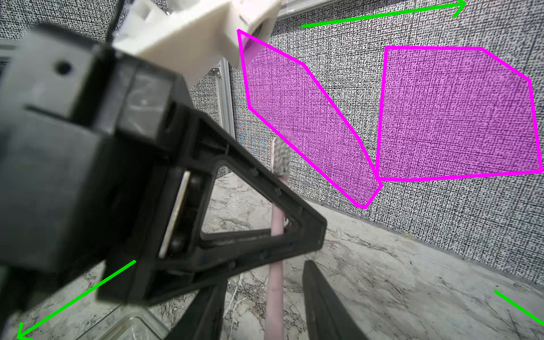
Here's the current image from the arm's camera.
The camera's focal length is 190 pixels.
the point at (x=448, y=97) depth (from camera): 33 centimetres
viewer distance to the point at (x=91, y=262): 6 centimetres
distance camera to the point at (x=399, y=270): 35 centimetres
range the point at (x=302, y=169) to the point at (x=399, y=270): 32 centimetres
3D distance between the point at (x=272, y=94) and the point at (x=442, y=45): 39 centimetres
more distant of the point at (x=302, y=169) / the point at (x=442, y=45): the point at (x=302, y=169)
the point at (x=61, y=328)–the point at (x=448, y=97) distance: 72 centimetres
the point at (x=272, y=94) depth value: 59 centimetres
